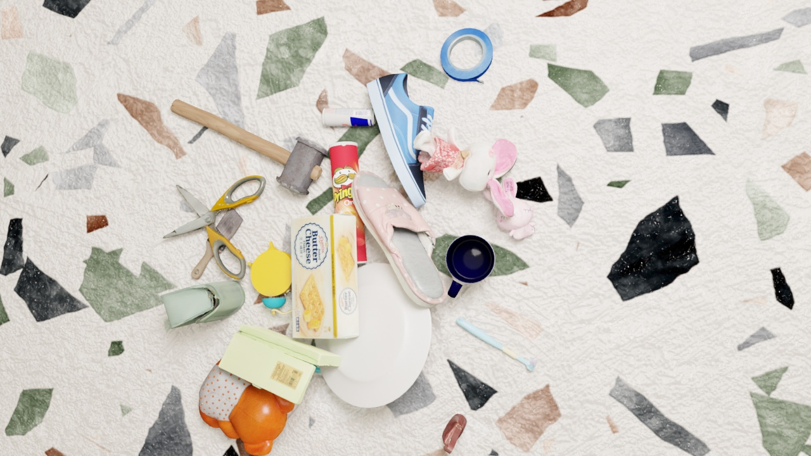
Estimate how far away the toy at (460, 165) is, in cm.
96.3
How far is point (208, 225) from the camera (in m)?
1.066
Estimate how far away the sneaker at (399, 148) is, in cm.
100.9
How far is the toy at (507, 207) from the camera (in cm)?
99.5
